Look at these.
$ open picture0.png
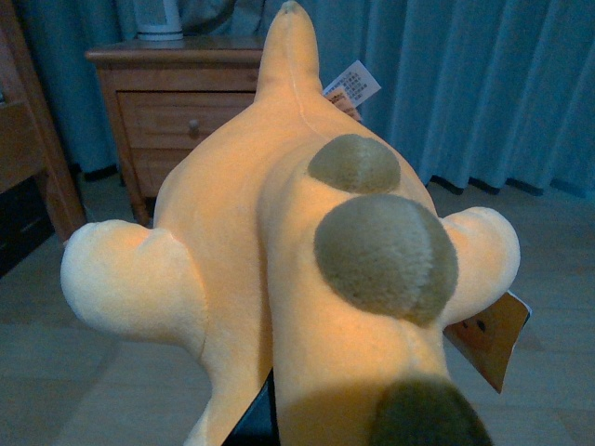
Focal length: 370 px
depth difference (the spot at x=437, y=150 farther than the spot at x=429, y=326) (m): 1.26
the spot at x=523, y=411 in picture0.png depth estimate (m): 0.64
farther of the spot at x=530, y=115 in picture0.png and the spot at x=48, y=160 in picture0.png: spot at x=530, y=115 in picture0.png
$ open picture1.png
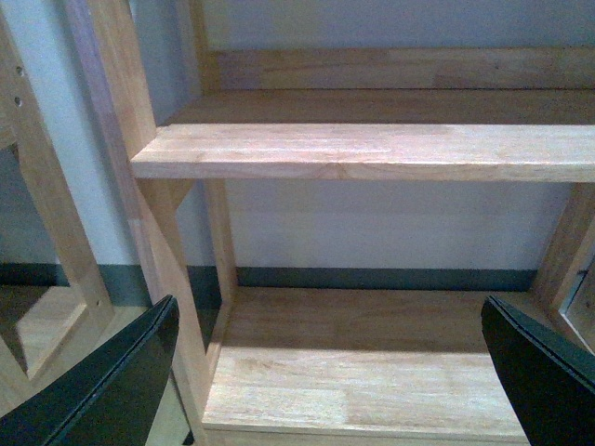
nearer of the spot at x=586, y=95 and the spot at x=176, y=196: spot at x=176, y=196
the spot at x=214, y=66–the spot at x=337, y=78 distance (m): 0.18
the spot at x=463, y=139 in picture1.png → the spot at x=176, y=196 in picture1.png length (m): 0.31
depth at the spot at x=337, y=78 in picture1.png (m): 0.55
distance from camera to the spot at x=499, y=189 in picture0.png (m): 1.32
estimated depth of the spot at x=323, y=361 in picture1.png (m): 0.63
